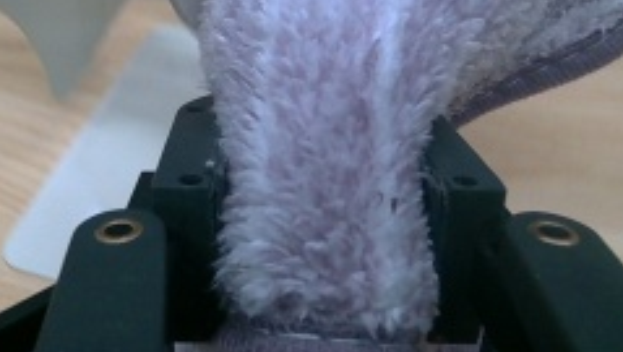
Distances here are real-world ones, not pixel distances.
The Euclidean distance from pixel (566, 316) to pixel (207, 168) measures 4.7 centimetres.
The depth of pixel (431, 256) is 8.0 centimetres.
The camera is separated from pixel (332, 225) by 7.7 centimetres.
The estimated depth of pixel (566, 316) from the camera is 6.0 centimetres.
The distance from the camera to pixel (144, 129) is 22.8 centimetres.
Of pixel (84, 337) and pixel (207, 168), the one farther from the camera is pixel (207, 168).
